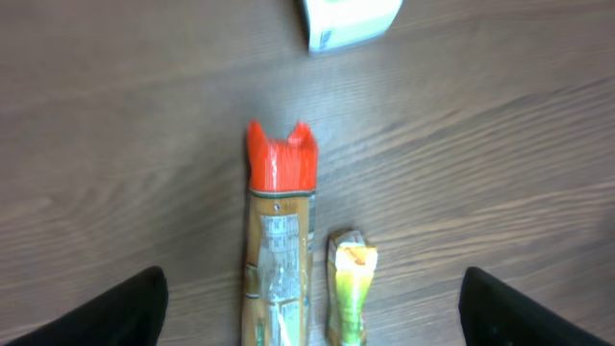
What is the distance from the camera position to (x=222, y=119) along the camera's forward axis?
327 millimetres

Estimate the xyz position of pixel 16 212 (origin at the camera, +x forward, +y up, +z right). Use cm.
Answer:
(31.0, -3.9, -29.3)

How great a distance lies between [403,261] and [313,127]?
0.183 m

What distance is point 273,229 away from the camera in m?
0.291

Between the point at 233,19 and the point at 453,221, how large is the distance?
0.328 m

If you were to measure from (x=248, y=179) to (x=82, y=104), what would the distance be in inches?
7.18

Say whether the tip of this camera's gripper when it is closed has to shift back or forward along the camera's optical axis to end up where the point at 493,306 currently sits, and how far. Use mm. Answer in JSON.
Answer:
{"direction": "back", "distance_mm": 17}

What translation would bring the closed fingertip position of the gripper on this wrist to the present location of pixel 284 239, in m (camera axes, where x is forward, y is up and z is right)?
(0.200, -0.028, -0.021)

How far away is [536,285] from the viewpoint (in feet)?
1.230

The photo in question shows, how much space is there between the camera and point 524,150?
36.4 centimetres

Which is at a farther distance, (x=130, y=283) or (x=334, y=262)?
(x=334, y=262)

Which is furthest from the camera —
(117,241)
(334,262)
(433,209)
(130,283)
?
(433,209)

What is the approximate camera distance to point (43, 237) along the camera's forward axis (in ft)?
1.030

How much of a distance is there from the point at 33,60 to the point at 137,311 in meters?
0.354

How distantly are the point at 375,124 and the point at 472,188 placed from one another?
0.137m

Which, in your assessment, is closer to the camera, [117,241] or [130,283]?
[130,283]

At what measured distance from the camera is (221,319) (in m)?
0.337

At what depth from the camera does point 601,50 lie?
367 millimetres

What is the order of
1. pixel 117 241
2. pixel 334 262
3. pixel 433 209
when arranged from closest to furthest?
pixel 334 262, pixel 117 241, pixel 433 209

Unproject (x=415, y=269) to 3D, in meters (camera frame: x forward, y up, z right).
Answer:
(0.358, -0.110, 0.123)

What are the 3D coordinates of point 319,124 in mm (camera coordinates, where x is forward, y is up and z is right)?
(337, 54, 12)

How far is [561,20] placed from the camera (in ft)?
1.182

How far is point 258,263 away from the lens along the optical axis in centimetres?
29.6

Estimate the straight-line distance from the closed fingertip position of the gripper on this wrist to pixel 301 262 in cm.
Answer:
21.8

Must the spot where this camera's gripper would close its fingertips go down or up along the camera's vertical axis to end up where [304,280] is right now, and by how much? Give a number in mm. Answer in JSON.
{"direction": "down", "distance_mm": 72}

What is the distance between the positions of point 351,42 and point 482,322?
0.308 metres
